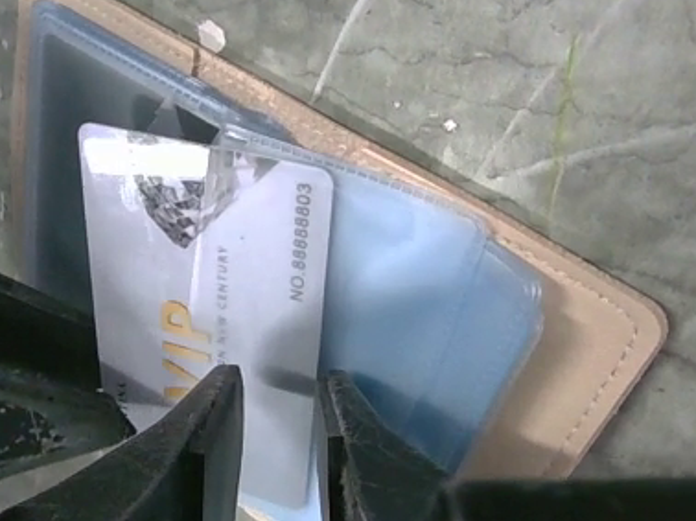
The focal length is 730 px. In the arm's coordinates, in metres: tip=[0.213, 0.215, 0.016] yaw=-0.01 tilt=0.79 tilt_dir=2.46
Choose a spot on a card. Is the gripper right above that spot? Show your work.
Card: at (207, 271)
Spot straight below the gripper: (302, 371)
Gap right in the picture ≈ -0.022 m
Gap up in the picture ≈ 0.018 m
Picture right, in the arm's axes = (cos(yaw), sin(yaw)) = (cos(-0.01), sin(-0.01)) = (1.000, -0.010)
Picture up, in the arm's axes = (-sin(yaw), cos(yaw)) = (0.010, 1.000)
Move = gap right · picture right + gap up · picture up = -0.022 · (1.000, -0.010) + 0.018 · (0.010, 1.000) = (-0.022, 0.018) m
Target = tip + move = (0.213, 0.215) + (-0.022, 0.018) = (0.191, 0.233) m
Length of the move = √((-0.022)² + 0.018²) = 0.028 m
Lined up (within 0.02 m)? 0.028 ≥ 0.02, so no
